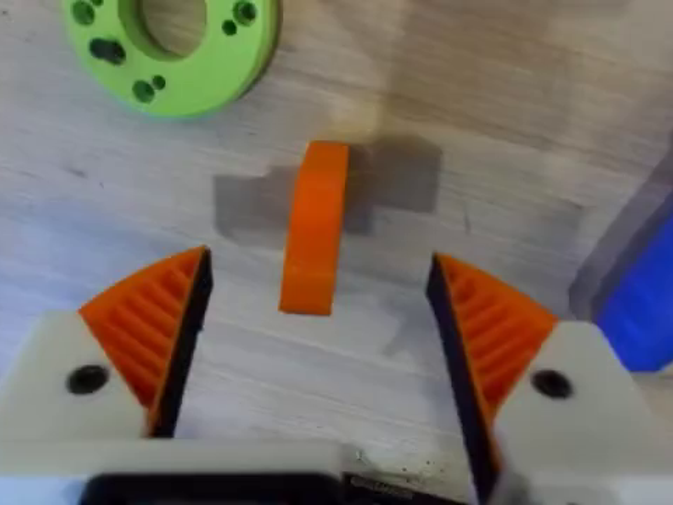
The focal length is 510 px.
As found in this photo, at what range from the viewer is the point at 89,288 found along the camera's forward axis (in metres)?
0.296

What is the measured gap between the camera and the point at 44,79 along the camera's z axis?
0.242m

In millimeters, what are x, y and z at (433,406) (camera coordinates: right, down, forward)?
(60, 95, 322)

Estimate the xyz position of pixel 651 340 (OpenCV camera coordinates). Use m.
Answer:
(0.144, 0.040, 0.242)

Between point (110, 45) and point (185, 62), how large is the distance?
0.106 feet

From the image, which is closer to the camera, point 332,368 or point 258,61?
point 258,61

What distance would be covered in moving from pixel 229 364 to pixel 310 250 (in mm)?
157

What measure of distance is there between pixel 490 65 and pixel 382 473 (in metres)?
0.266

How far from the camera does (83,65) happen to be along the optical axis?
0.781 ft

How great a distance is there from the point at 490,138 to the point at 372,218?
0.068 m

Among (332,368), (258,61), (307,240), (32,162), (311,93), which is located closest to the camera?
(307,240)

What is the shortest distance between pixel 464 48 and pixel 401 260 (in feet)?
0.356

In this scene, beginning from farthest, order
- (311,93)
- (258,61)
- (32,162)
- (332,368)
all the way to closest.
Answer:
(332,368), (32,162), (311,93), (258,61)

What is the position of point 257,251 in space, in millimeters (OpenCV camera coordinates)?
(-44, 0, 279)

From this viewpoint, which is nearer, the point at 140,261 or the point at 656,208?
the point at 656,208

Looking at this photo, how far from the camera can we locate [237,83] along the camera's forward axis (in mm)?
220

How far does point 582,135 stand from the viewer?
0.796ft

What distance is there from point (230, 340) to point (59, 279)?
0.349ft

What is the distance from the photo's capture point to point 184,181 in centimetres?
26.2

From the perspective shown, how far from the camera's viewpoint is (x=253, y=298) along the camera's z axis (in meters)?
0.293

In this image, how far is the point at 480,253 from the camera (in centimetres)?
27.2

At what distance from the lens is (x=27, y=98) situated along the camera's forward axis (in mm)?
247

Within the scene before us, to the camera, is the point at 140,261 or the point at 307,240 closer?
the point at 307,240
